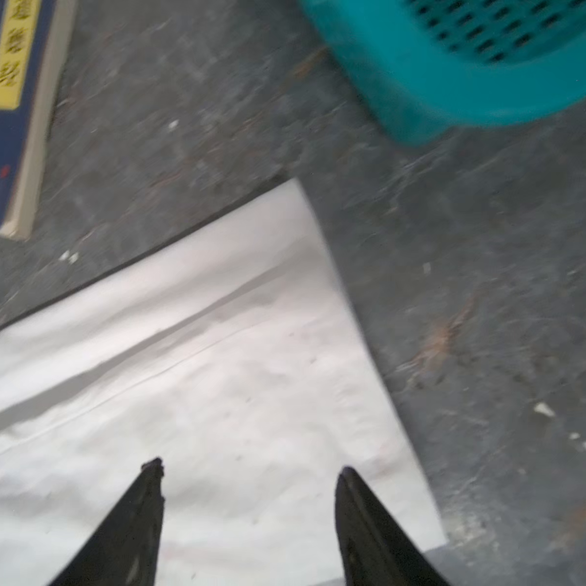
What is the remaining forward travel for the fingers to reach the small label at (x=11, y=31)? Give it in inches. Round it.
9
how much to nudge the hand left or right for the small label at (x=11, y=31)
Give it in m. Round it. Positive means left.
0.16
